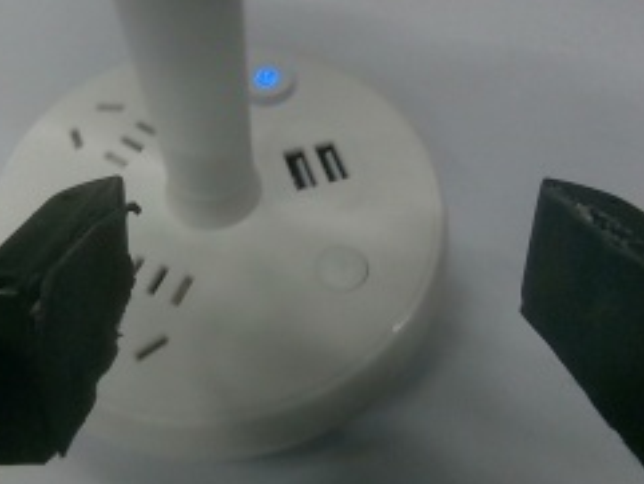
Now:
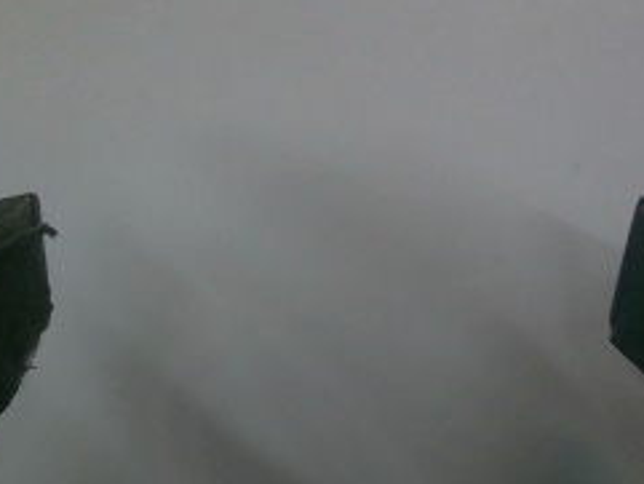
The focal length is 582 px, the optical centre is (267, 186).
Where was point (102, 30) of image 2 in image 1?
out of view
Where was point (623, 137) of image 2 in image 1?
out of view
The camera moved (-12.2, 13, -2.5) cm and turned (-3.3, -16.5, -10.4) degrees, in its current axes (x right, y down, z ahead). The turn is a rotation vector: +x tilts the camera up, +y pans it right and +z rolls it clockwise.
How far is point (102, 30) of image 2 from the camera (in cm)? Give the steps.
In image 1: out of view, so can't triangulate
Depth by eye ~ 18.5 cm
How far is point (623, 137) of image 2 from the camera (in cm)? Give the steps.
In image 1: out of view, so can't triangulate
Depth by eye ~ 13.6 cm
